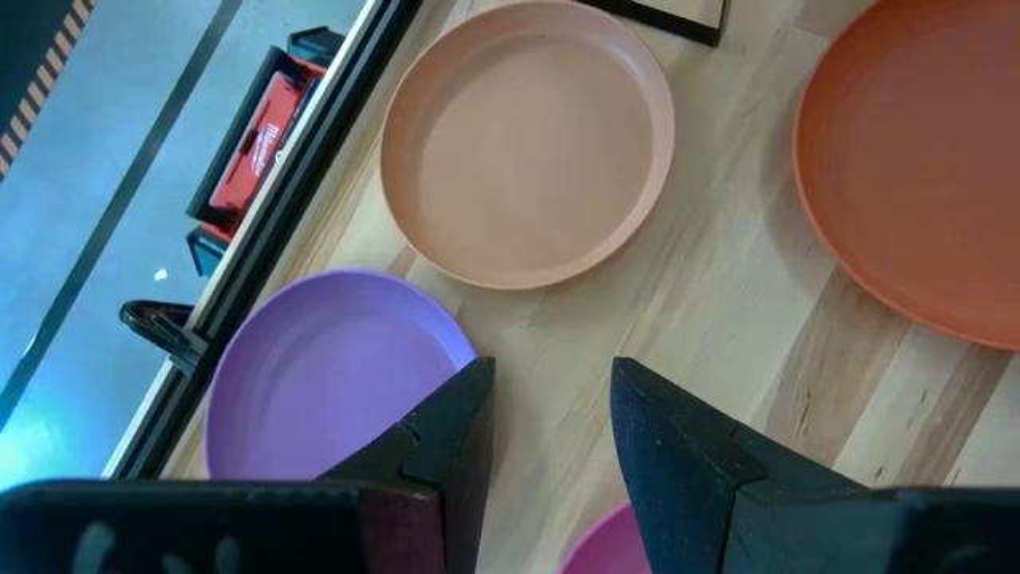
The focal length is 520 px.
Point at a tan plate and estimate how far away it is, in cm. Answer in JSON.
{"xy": [529, 128], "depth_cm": 33.8}
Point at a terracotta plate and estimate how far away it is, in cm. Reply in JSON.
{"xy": [909, 120], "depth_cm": 27.4}
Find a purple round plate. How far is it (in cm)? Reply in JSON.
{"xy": [348, 348], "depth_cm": 34.0}
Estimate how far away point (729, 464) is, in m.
0.063
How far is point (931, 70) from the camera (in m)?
0.274
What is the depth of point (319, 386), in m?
0.344
